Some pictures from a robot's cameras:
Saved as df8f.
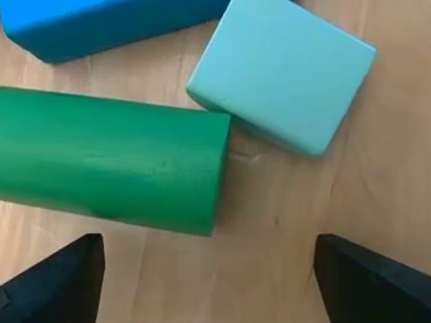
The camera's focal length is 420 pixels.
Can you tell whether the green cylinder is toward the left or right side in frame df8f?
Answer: left
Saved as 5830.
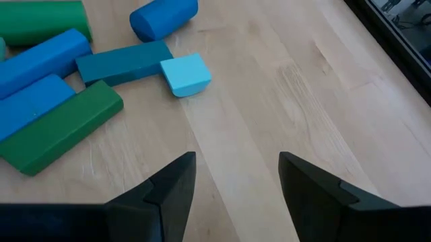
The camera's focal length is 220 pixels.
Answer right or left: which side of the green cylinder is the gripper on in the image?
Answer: right
